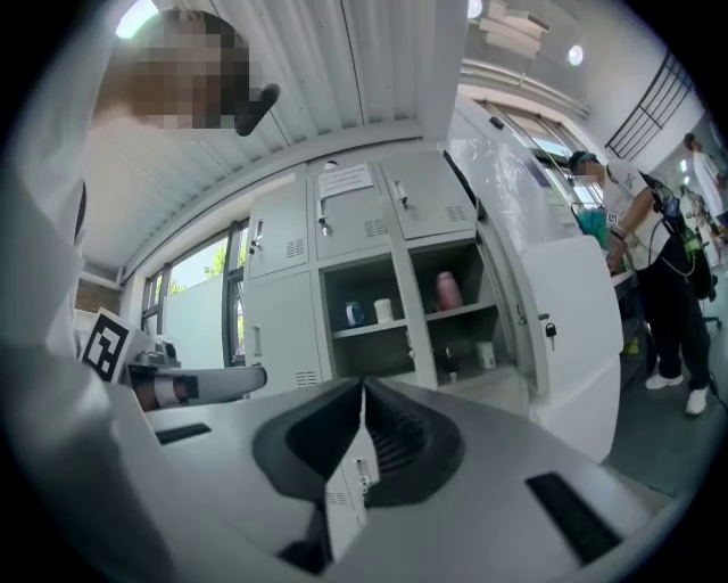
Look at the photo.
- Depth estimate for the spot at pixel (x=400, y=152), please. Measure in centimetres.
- 126.1 cm.
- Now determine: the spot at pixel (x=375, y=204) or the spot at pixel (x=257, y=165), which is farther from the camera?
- The spot at pixel (x=257, y=165).
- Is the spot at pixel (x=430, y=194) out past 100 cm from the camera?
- No.
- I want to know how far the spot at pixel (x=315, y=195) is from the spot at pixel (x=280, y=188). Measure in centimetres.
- 21.3 cm.
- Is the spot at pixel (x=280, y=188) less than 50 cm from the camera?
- No.
